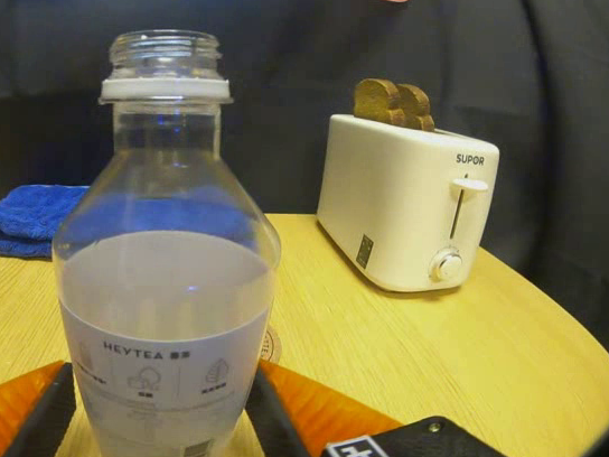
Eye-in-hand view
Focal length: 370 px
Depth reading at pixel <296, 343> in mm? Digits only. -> 245
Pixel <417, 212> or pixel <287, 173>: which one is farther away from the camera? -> pixel <287, 173>
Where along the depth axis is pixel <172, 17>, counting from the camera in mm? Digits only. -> 344
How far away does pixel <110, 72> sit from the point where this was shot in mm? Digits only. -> 344
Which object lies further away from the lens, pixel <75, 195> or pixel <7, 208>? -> pixel <75, 195>
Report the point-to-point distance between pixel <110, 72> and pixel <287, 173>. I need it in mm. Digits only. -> 279
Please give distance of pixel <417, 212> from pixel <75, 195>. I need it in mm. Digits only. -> 378
